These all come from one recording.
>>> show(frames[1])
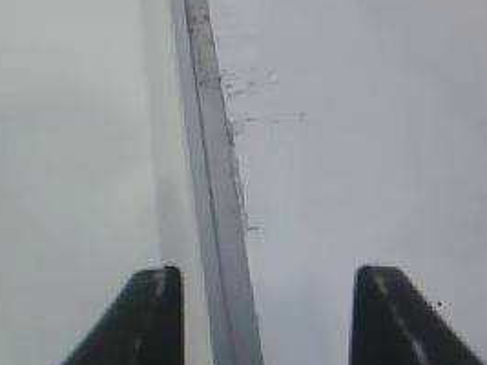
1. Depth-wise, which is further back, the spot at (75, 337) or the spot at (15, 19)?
the spot at (15, 19)
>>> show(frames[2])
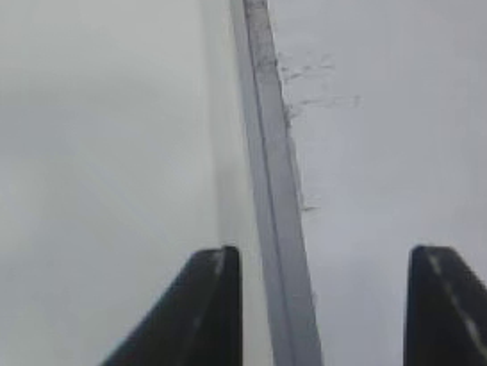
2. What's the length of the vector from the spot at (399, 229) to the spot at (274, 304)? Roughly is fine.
6cm
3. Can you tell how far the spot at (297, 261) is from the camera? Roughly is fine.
34cm
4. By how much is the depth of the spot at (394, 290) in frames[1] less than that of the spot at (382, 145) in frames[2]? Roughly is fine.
25cm
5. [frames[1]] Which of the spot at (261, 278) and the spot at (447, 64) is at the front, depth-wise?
the spot at (261, 278)
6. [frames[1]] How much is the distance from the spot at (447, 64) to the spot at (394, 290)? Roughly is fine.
30cm
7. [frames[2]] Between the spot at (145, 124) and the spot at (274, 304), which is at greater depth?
the spot at (145, 124)
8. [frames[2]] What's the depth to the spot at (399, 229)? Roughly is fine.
34cm
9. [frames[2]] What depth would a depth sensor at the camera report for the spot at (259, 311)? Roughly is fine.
33cm
